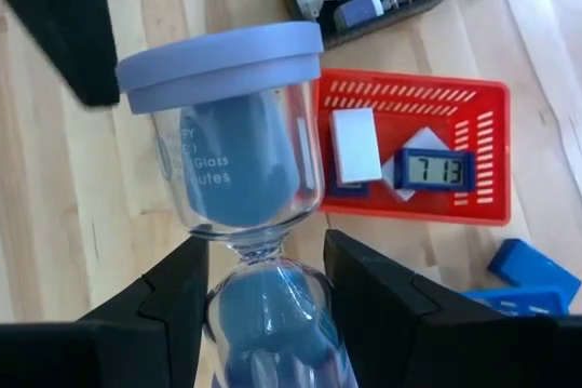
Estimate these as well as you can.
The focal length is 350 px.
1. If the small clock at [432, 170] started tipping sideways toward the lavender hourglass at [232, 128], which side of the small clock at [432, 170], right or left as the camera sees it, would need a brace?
Left.
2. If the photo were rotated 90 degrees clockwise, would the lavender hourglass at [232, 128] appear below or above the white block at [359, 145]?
Above.
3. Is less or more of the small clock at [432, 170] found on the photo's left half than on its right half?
Less.
